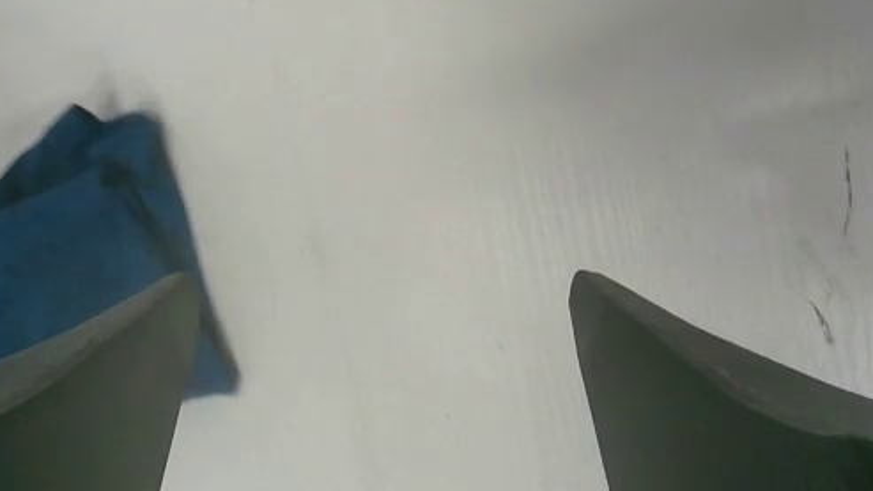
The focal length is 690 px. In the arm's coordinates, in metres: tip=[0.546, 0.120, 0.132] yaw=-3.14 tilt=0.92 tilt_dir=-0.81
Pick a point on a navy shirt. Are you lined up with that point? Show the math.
Navy shirt: at (11, 261)
Where the gripper would land, going straight down: (615, 200)
Error right in the picture: about -0.336 m
Error up in the picture: about -0.077 m
Picture right, in the arm's axes = (cos(yaw), sin(yaw)) = (cos(-3.14), sin(-3.14)) = (-1.000, -0.002)
Picture up, in the arm's axes = (-sin(yaw), cos(yaw)) = (0.002, -1.000)
Move = error right * picture right + error up * picture up = -0.336 * (-1.000, -0.002) + (-0.077) * (0.002, -1.000) = (0.336, 0.078) m
Goal = tip + move = (0.546, 0.120) + (0.336, 0.078) = (0.882, 0.198) m
Distance to move = sqrt(0.336^2 + 0.078^2) = 0.345 m
Lined up (within 0.02 m)? 0.345 >= 0.02, so no
